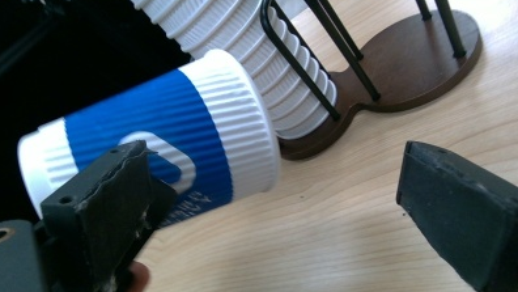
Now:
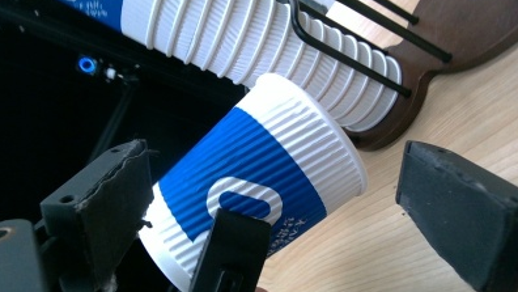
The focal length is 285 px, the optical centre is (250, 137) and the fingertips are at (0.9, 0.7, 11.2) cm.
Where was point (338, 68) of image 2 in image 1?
[287, 72]
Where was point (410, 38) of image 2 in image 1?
[355, 68]
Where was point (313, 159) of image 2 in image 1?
[237, 141]
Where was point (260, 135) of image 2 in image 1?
[195, 102]
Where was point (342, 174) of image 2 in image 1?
[258, 164]
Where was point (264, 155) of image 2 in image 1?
[192, 122]
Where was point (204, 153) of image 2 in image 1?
[130, 102]
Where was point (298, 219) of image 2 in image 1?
[205, 195]
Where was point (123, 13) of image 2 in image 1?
out of view
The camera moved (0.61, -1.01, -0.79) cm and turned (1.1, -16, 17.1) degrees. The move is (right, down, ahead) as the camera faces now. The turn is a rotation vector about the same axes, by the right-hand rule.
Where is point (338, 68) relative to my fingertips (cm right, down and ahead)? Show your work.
Same point in image 1: (287, 72)
Lens distortion: small
Without the rotation = (287, 72) rotated by (-1.1, 16, -17.1) degrees = (349, 53)
Parallax in y = 53 − 68 = -15 px
Pixels from centre = 53 − 137 = -84 px
Depth = (focal length × move down − pixels from centre × move ahead) / parallax = (285 × (-1.01) − (-84) × (-0.79)) / (-15) = (-287.85 − 66.36) / (-15) = -354.21 / (-15) = 23.6 cm
Right of the camera = (x − centre x) × depth / focal length = (338 − 250) × 23.6 / 285 = 7.3 cm
Down from the camera = (y − centre y) × depth / focal length = (68 − 137) × 23.6 / 285 = -5.7 cm
Offset = (right, down, depth) − fingertips = (7.3, -5.7, 23.6) − (0.9, 0.7, 11.2) = (6.4, -6.4, 12.4) cm
Between the fingers? no
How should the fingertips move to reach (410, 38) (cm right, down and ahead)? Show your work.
Same point in image 1: (355, 68)
Lens distortion: small
Without the rotation = (355, 68) rotated by (-1.1, 16, -17.1) degrees = (426, 19)
Parallax in y = 19 − 38 = -19 px
Pixels from centre = 19 − 137 = -118 px
Depth = (focal length × move down − pixels from centre × move ahead) / parallax = (285 × (-1.01) − (-118) × (-0.79)) / (-19) = (-287.85 − 93.22) / (-19) = -381.07 / (-19) = 20.1 cm
Right of the camera = (x − centre x) × depth / focal length = (410 − 250) × 20.1 / 285 = 11.3 cm
Down from the camera = (y − centre y) × depth / focal length = (38 − 137) × 20.1 / 285 = -7.0 cm
Offset = (right, down, depth) − fingertips = (11.3, -7.0, 20.1) − (0.9, 0.7, 11.2) = (10.4, -7.7, 8.9) cm
Between the fingers? no
